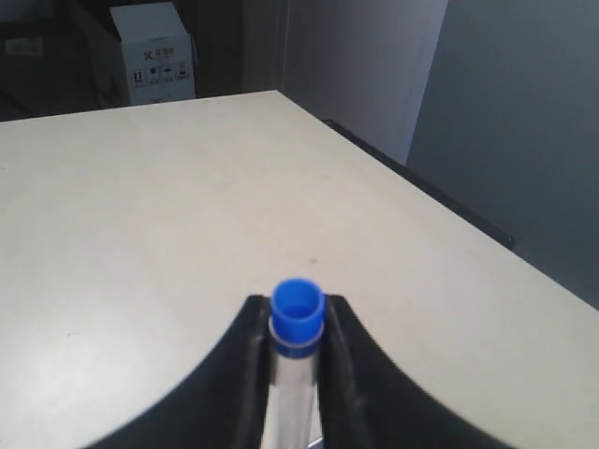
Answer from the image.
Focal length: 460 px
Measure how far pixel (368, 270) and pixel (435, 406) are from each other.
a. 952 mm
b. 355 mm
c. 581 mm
b. 355 mm

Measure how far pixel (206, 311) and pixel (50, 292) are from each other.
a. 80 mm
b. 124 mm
b. 124 mm

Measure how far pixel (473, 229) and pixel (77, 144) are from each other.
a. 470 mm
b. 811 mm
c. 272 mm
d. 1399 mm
a. 470 mm

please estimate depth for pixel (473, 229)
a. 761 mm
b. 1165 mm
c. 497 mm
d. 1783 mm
c. 497 mm

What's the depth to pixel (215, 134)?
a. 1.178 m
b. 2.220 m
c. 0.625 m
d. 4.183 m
c. 0.625 m

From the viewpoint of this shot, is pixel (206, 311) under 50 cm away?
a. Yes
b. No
a. Yes

